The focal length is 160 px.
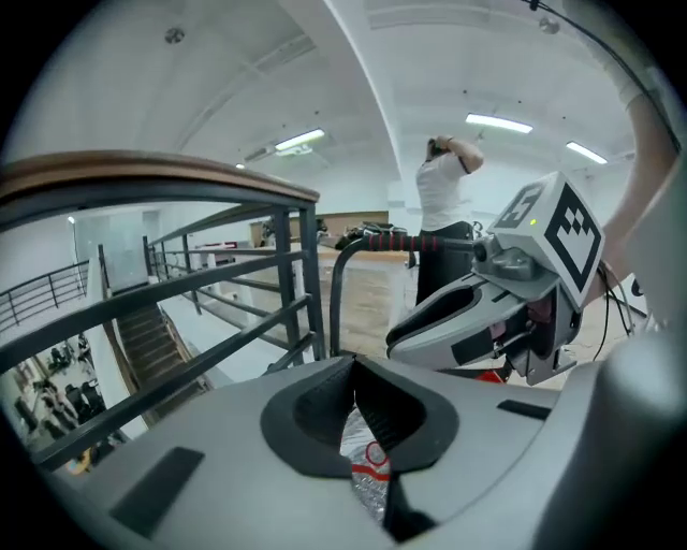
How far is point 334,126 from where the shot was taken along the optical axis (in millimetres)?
2914

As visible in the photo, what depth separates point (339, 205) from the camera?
4.618m

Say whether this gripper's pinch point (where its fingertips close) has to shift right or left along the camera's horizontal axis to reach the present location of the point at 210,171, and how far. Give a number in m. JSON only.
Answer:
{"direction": "left", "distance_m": 0.280}

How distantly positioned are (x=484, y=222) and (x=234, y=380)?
17.795ft

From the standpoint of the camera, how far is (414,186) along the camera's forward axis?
12.212 feet

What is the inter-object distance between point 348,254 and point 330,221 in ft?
15.642

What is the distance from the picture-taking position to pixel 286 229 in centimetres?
66.5

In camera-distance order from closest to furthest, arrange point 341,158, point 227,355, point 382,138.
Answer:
point 227,355 < point 382,138 < point 341,158

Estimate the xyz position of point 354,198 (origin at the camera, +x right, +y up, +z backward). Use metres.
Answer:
(0.177, 2.175, -4.402)

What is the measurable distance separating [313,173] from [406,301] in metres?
4.676

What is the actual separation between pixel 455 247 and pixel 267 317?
21.99 inches

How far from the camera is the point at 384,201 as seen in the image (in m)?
4.166

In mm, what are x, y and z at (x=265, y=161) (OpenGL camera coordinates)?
(-2940, 4001, -4745)

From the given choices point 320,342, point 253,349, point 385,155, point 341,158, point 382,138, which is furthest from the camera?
point 341,158

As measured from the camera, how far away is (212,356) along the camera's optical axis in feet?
0.923

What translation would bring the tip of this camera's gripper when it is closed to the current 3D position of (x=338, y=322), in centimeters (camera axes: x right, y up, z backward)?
(-3.6, -8.3, -33.5)

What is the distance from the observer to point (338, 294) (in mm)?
436

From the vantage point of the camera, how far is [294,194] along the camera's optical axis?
1.586 ft

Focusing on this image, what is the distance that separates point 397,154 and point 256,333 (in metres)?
3.682

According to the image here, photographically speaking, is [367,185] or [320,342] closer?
[320,342]

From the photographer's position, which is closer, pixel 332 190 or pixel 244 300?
pixel 244 300

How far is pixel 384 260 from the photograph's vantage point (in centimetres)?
73.0

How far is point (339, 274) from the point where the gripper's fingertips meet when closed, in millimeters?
329

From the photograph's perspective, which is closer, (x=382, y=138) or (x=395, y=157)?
(x=382, y=138)

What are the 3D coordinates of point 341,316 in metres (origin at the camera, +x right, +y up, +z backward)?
(-0.073, -0.462, -1.750)

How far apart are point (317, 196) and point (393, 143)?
2531mm

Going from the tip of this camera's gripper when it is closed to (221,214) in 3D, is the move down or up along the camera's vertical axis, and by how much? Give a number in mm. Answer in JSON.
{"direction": "up", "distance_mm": 415}
